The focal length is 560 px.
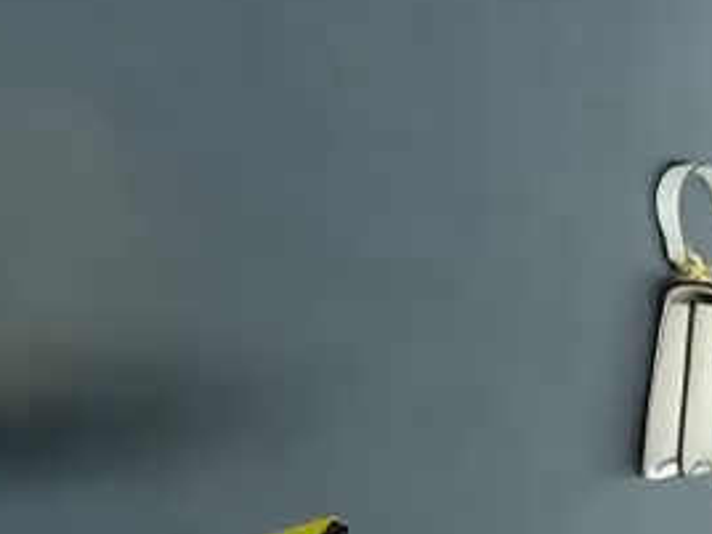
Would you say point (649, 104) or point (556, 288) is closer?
point (556, 288)

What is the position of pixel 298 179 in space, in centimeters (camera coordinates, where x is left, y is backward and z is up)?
(2.3, -21.4, 3.3)

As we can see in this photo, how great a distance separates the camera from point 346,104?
223mm

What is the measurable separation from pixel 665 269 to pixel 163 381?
321 millimetres

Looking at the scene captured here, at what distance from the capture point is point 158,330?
18.6 cm

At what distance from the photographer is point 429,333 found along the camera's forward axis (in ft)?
0.80

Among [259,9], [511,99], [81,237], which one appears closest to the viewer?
[81,237]

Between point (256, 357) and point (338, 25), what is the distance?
0.442ft

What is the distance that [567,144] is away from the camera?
29.0 centimetres

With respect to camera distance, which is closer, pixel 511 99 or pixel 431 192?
pixel 431 192

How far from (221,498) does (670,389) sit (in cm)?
27.7

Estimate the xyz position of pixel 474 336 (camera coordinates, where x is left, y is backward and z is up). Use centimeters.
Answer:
(-5.5, -25.6, -3.2)

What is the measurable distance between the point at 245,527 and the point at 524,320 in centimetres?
16.7

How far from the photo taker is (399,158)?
236mm

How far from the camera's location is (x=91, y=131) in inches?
6.88

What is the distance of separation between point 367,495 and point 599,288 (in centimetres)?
18.0

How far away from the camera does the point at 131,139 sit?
18.2cm

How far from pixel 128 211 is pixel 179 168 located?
23 mm

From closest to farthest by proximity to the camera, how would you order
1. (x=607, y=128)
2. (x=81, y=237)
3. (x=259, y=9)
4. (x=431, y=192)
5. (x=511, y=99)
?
(x=81, y=237) → (x=259, y=9) → (x=431, y=192) → (x=511, y=99) → (x=607, y=128)

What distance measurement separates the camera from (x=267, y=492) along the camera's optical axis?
20.2 cm

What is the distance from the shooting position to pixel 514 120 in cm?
27.0

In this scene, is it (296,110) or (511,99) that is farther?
(511,99)

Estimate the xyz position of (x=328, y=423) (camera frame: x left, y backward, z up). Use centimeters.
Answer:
(1.3, -21.7, -6.0)
